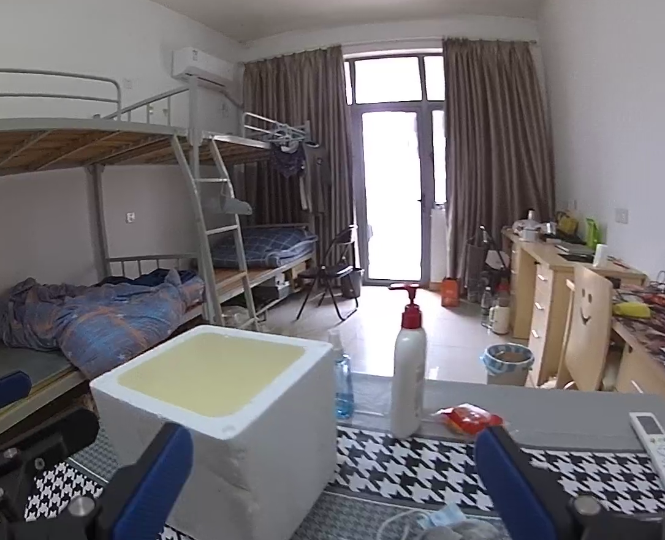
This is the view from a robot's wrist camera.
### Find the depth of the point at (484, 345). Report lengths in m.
2.39 meters

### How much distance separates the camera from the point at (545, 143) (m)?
3.07 meters

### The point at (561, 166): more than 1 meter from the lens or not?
yep

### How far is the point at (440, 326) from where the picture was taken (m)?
2.76 meters

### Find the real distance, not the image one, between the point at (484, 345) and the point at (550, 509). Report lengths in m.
2.57 meters

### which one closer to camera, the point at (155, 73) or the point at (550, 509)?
the point at (550, 509)

